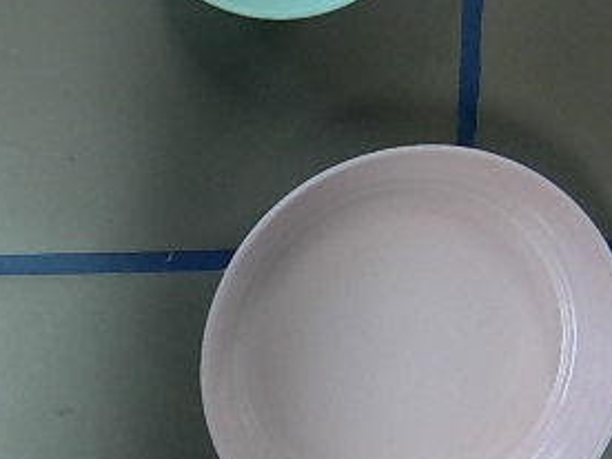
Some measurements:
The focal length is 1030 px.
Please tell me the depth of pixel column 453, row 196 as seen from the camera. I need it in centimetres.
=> Roughly 48.8 centimetres.
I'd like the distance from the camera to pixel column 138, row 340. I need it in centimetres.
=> About 49.1 centimetres.
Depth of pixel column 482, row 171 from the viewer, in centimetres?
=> 47.6 centimetres or so.
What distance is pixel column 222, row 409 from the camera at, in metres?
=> About 0.479 metres.
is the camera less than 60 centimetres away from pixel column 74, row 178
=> Yes
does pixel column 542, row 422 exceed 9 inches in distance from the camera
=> Yes
